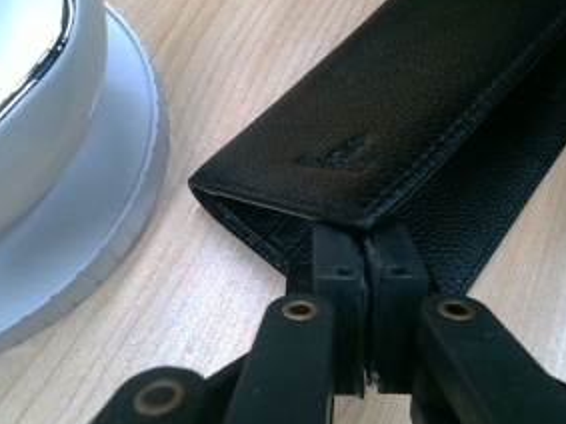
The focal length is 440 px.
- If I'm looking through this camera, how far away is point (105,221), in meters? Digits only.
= 0.151
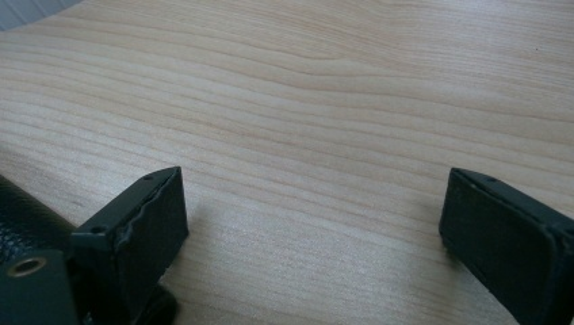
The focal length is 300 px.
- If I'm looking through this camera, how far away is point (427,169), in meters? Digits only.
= 0.107
